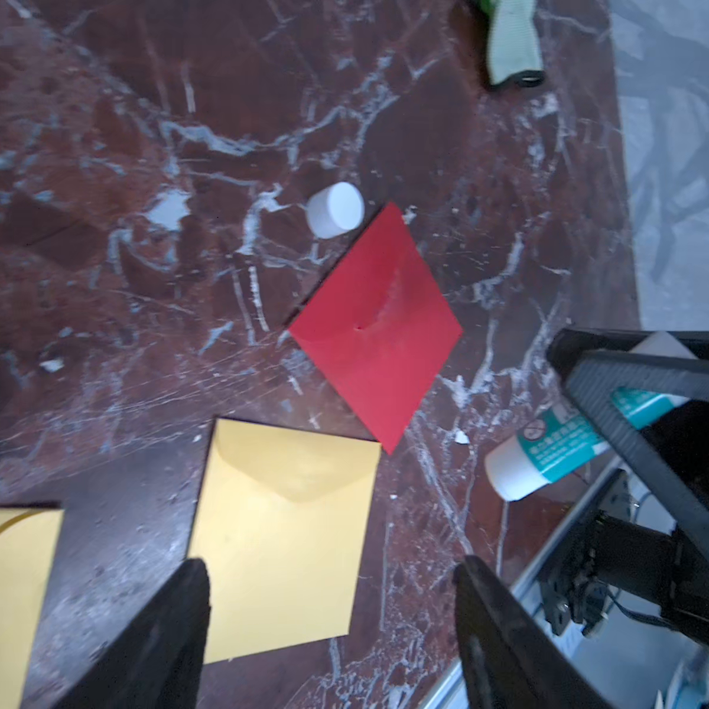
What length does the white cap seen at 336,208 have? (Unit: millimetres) 32
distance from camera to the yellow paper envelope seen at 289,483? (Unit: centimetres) 21.6
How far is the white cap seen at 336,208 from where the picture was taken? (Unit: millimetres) 209
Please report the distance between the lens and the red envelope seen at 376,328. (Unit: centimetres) 24.9
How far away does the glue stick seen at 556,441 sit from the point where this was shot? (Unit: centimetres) 15.6
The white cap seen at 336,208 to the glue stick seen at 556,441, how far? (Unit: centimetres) 14.4
